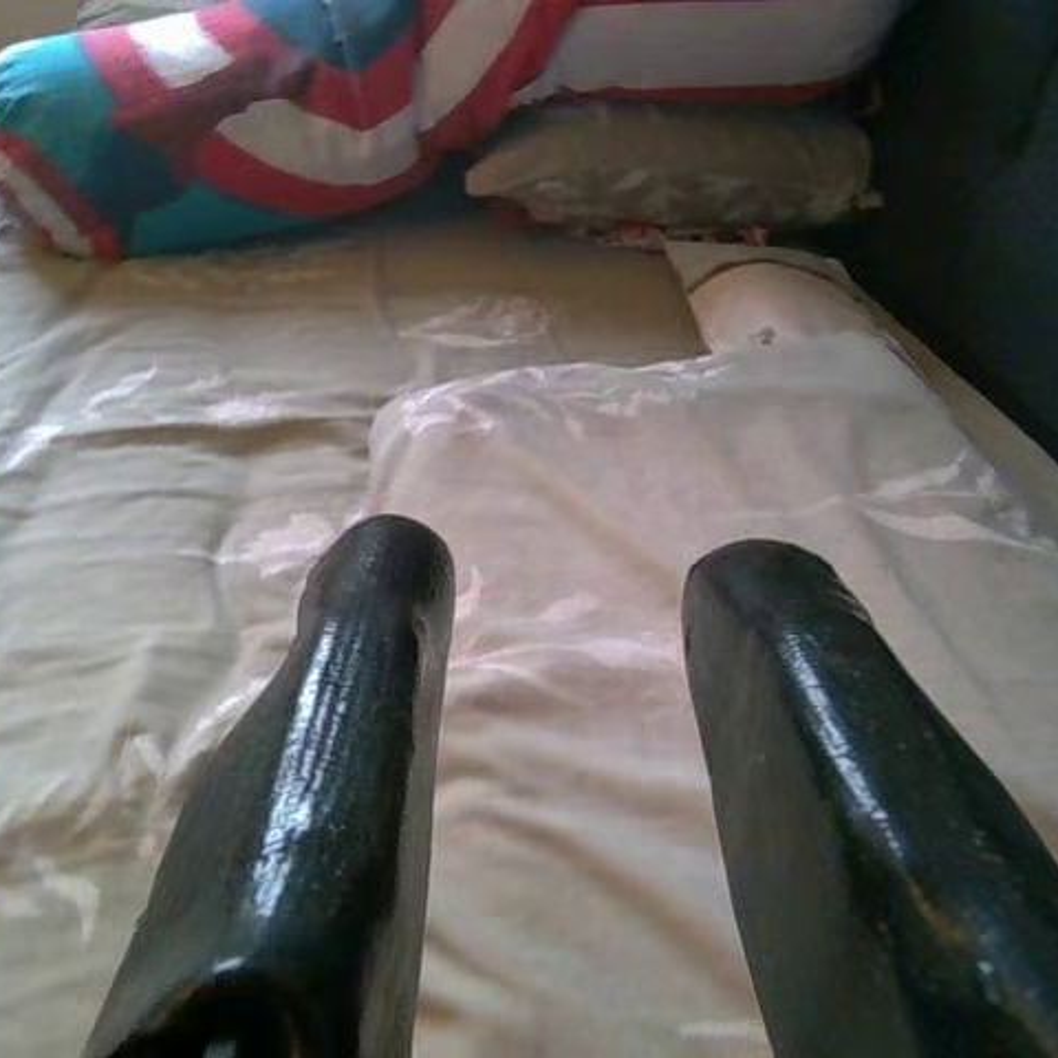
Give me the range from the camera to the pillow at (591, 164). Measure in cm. 82.0 cm.
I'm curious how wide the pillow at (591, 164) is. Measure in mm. 116 mm.
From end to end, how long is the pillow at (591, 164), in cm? 39.2 cm.
